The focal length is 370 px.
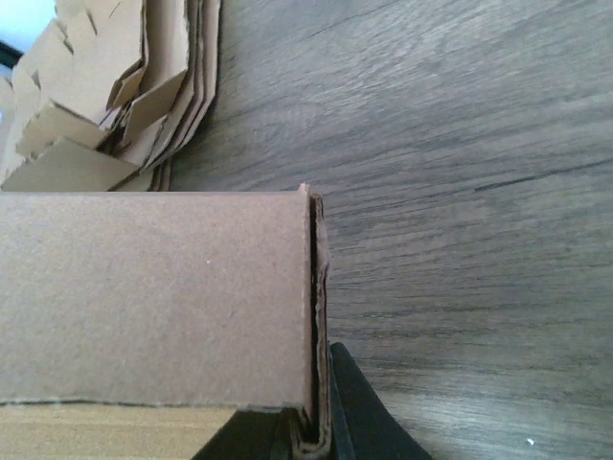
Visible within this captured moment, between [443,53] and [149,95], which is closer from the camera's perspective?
[443,53]

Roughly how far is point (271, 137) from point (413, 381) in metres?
0.18

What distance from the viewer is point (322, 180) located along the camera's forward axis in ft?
0.74

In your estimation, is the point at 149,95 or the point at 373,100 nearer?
the point at 373,100

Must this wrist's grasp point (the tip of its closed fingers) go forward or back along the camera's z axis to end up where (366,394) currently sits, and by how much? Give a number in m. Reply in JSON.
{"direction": "back", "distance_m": 0.029}

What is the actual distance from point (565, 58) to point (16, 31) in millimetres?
804

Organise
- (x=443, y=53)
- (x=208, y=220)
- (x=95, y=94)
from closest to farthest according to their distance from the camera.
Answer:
(x=208, y=220) < (x=443, y=53) < (x=95, y=94)

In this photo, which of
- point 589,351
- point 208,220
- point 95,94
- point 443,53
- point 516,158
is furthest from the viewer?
point 95,94

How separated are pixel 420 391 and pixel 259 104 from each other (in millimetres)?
220

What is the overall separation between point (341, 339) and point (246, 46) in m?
0.25

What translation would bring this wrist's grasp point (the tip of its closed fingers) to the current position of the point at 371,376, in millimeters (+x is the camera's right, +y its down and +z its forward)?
(30, 34, 80)

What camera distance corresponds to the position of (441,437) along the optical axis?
0.15 meters

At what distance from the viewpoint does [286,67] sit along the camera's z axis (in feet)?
0.90

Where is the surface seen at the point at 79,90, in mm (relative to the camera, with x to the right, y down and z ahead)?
(-280, -173, 460)

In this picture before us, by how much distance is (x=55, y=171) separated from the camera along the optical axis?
300 millimetres

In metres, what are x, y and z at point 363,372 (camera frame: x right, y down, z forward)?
(0.028, 0.068, 0.178)

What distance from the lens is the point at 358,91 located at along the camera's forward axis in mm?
227

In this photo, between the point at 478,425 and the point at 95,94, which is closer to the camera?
the point at 478,425

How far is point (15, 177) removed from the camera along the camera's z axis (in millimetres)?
308

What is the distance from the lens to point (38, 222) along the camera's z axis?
0.225 feet

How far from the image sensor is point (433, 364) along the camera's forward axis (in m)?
0.16

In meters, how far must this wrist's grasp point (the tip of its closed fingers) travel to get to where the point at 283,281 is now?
0.05

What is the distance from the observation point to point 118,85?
324 millimetres

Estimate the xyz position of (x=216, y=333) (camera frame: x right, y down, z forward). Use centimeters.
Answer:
(-1.2, 1.5, 5.3)

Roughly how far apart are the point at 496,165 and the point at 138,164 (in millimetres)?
265

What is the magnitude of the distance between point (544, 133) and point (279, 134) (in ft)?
0.52

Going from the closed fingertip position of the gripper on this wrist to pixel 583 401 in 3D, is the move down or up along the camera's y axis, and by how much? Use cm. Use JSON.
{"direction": "down", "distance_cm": 2.5}
